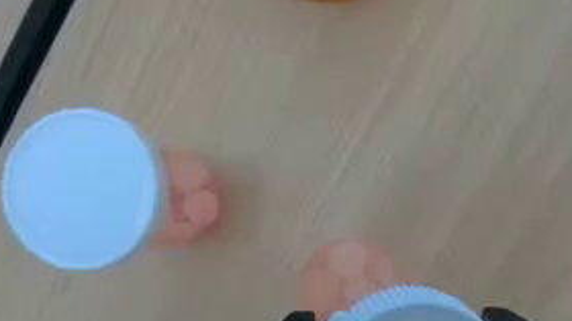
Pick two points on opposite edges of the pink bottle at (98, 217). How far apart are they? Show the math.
Real size ≈ 2.4 cm
Endpoints: (73, 269), (141, 133)
Size in the image = sqrt((141 - 73)^2 + (269 - 133)^2) = 152 px
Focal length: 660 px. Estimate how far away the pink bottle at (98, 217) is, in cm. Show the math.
Depth = focal length * real size / size in the image = 660 * 2.4 / 152 = 10.4 cm
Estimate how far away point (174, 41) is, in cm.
16.4
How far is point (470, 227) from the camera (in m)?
0.16
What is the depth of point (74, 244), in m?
0.10
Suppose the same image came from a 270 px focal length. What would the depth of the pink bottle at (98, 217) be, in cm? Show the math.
Depth = focal length * real size / size in the image = 270 * 2.4 / 152 = 4.3 cm
